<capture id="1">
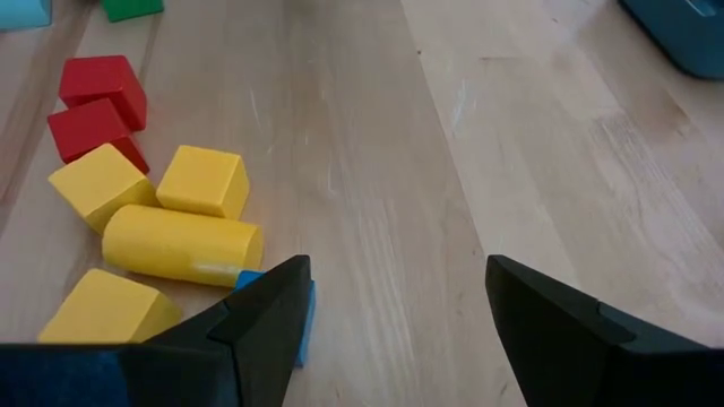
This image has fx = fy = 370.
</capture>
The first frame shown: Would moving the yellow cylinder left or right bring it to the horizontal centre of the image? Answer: Right.
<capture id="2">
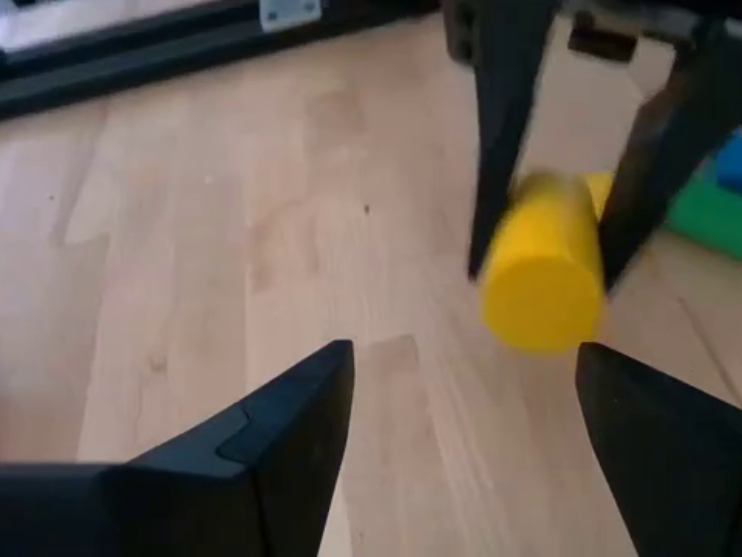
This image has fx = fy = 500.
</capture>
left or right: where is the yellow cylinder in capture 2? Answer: Right.
